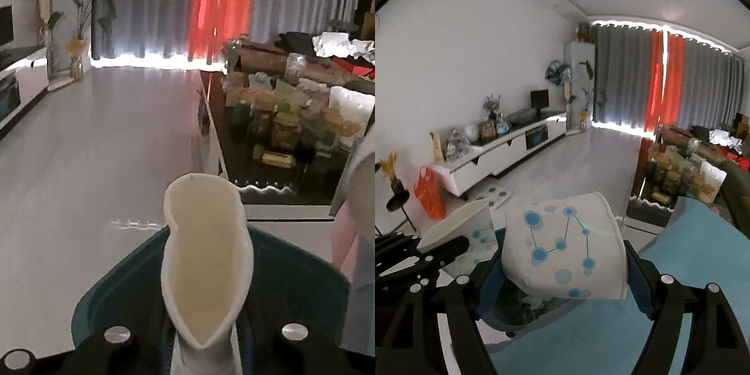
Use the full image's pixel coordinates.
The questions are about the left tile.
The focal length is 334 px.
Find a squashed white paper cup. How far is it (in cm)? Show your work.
Location: (205, 268)
Opposite edges: (160, 280), (250, 284)
Size in pixels = √((250 - 160)² + (284 - 280)²) = 90 px
True size ≈ 2.7 cm
Depth = focal length × true size / size in pixels = 334 × 2.7 / 90 = 10.0 cm
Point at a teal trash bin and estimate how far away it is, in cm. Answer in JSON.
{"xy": [314, 276], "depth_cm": 29.5}
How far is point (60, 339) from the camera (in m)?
0.848
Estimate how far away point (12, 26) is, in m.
2.124
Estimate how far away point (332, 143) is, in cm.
102.4
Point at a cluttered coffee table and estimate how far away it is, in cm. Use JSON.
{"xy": [286, 138], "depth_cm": 106.7}
